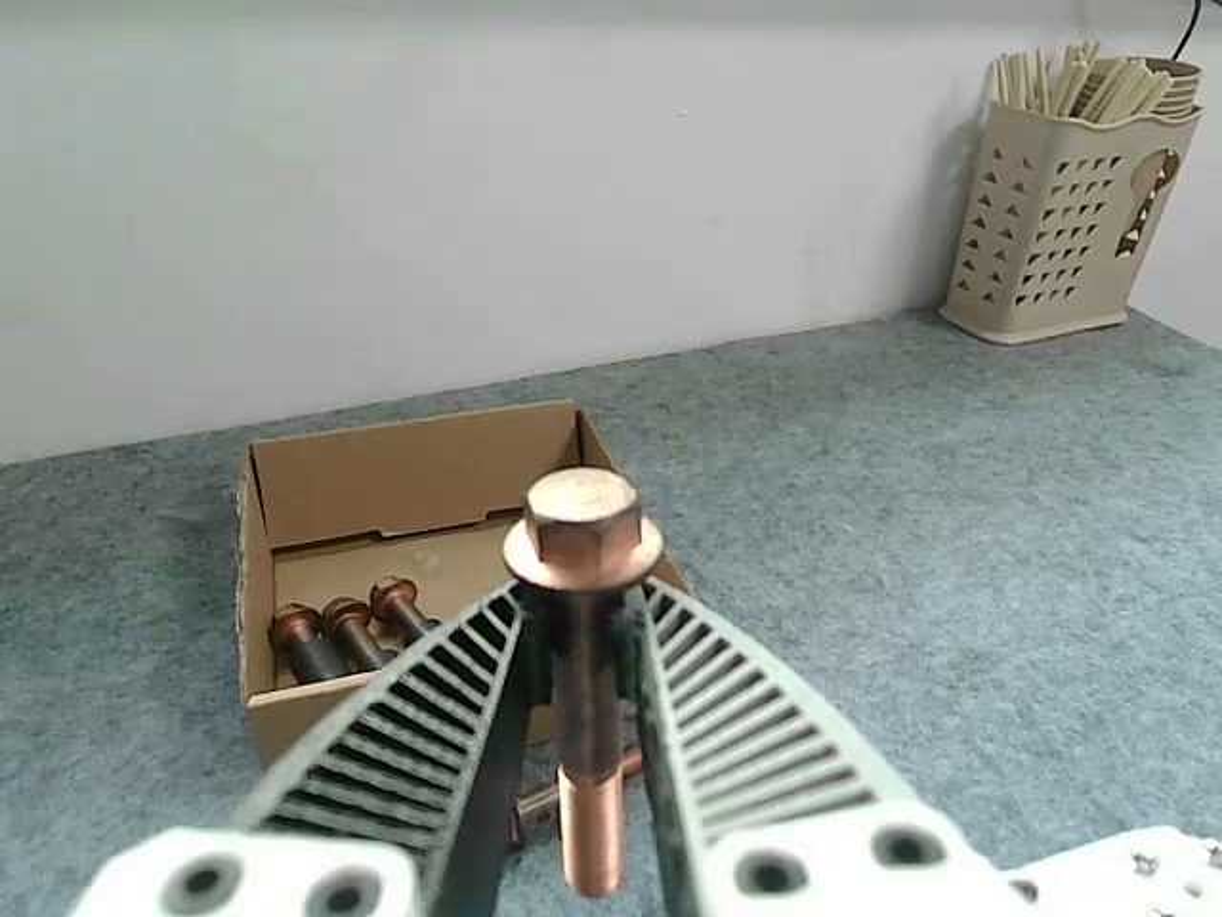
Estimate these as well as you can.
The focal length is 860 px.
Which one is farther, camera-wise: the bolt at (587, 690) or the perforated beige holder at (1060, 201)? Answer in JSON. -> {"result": "perforated beige holder"}
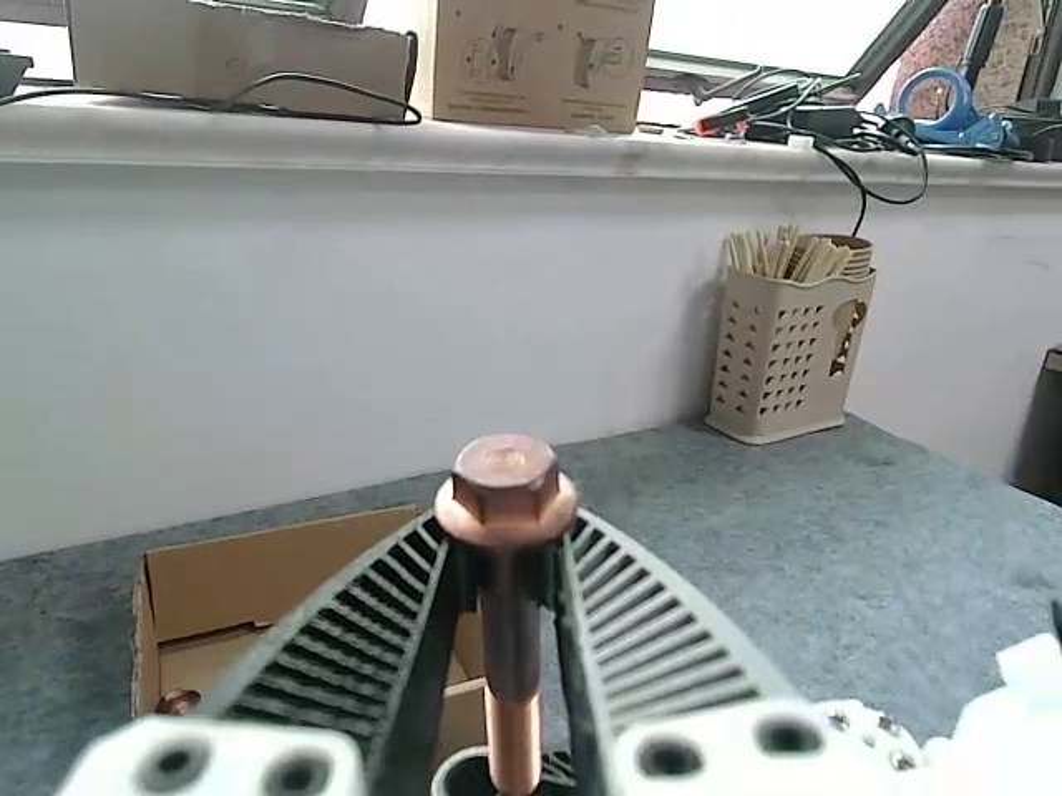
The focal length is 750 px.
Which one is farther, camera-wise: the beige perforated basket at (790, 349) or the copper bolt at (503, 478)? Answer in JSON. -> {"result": "beige perforated basket"}
